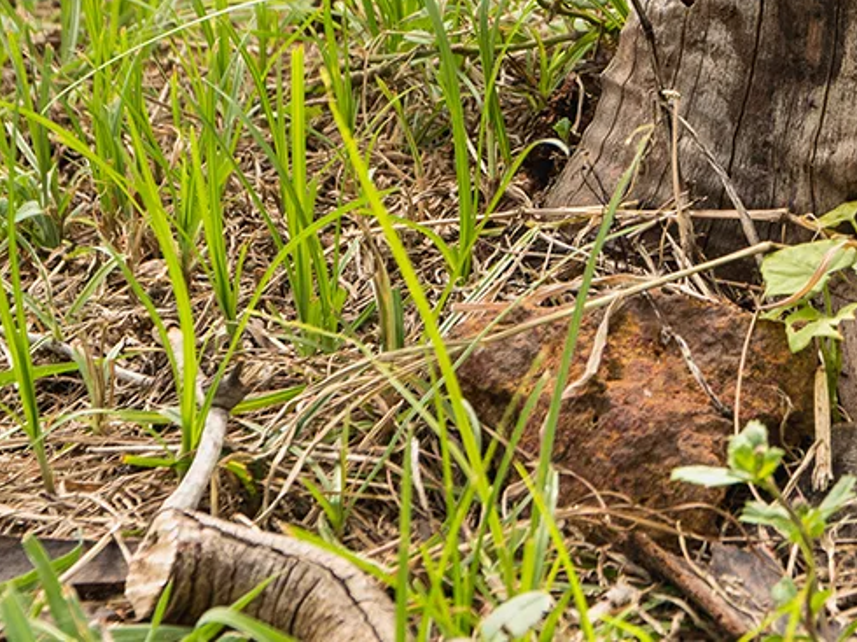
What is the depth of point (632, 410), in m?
2.09
